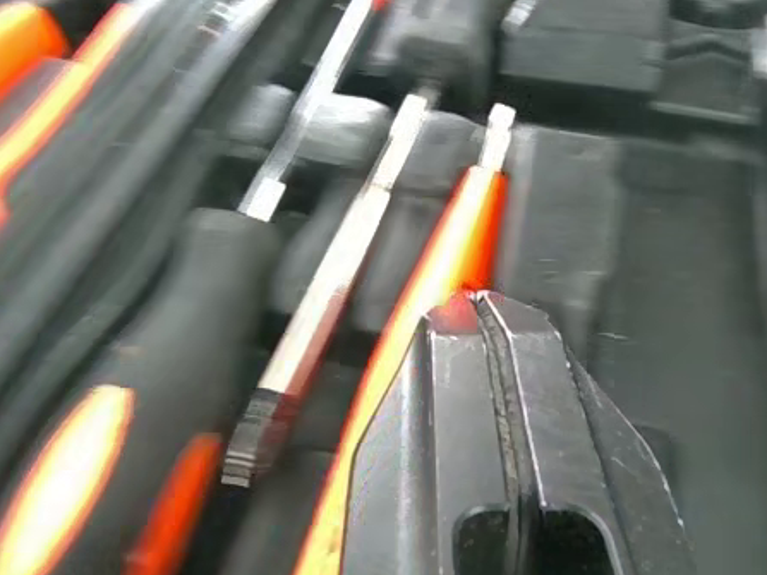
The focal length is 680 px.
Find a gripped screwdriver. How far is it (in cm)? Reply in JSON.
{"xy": [69, 574], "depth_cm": 8.4}
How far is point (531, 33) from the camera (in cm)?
14.9
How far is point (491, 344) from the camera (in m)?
0.08
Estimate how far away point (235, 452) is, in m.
0.10
